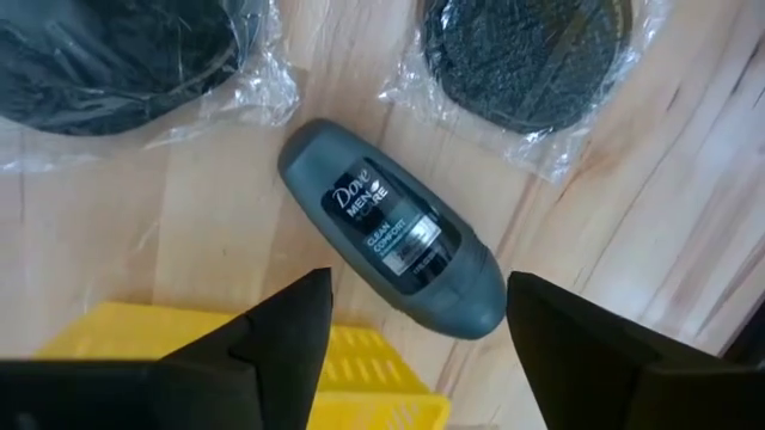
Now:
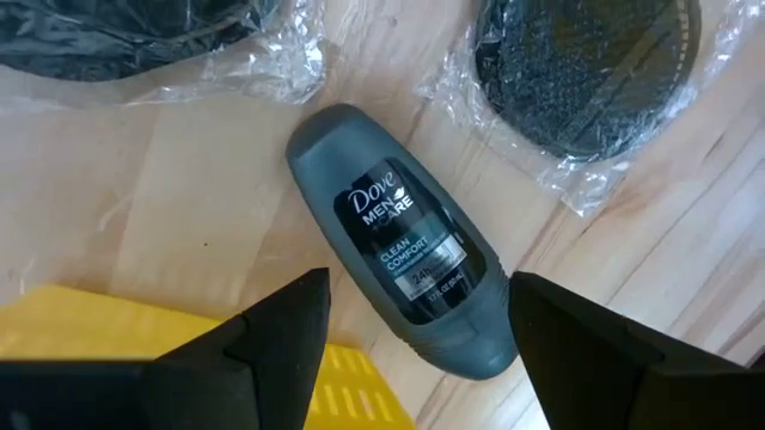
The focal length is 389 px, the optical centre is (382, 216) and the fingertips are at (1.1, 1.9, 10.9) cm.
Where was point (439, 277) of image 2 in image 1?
[419, 252]
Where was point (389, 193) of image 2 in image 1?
[366, 187]
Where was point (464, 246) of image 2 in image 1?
[438, 223]
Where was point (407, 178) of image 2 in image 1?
[382, 171]
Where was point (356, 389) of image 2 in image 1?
[370, 360]
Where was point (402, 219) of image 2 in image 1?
[380, 207]
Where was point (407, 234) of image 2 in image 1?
[386, 219]
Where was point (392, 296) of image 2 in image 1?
[383, 274]
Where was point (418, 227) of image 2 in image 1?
[395, 212]
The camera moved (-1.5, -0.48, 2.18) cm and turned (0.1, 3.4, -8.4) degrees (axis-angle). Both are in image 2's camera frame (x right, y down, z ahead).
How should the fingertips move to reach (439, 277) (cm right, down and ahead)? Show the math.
Same point in image 1: (419, 252)
Lens distortion: small
Without the rotation = (419, 252) rotated by (-0.1, -3.4, 8.4) degrees = (390, 256)
Shift in x = 390 - 439 = -49 px
Pixels from centre = 390 - 382 = 8 px
Depth = (focal length × move right - pixels from centre × move ahead) / shift = (389 × (-1.5) - 8 × 2.18) / (-49) = (-583.5 - 17.44) / (-49) = -600.94 / (-49) = 12.3 cm
Right of the camera = (x - centre x) × depth / focal length = (439 - 382) × 12.3 / 389 = 1.8 cm
Down from the camera = (y - centre y) × depth / focal length = (277 - 216) × 12.3 / 389 = 1.9 cm
From the fingertips = (right, down, depth) - fingertips = (1.8, 1.9, 12.3) - (1.1, 1.9, 10.9) = (0.7, 0.0, 1.4) cm
Between the fingers? maybe
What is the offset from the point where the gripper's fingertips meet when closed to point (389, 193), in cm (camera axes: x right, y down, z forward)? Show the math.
Same point in image 1: (366, 187)
Lens distortion: small
Without the rotation = (366, 187) rotated by (-0.1, -3.4, 8.4) degrees = (347, 184)
Shift in x = 347 - 389 = -42 px
Pixels from centre = 347 - 382 = -35 px
Depth = (focal length × move right - pixels from centre × move ahead) / shift = (389 × (-1.5) - (-35) × 2.18) / (-42) = (-583.5 - (-76.3)) / (-42) = -507.2 / (-42) = 12.1 cm
Right of the camera = (x - centre x) × depth / focal length = (389 - 382) × 12.1 / 389 = 0.2 cm
Down from the camera = (y - centre y) × depth / focal length = (193 - 216) × 12.1 / 389 = -0.7 cm
From the fingertips = (right, down, depth) - fingertips = (0.2, -0.7, 12.1) - (1.1, 1.9, 10.9) = (-0.9, -2.6, 1.2) cm
Between the fingers? no
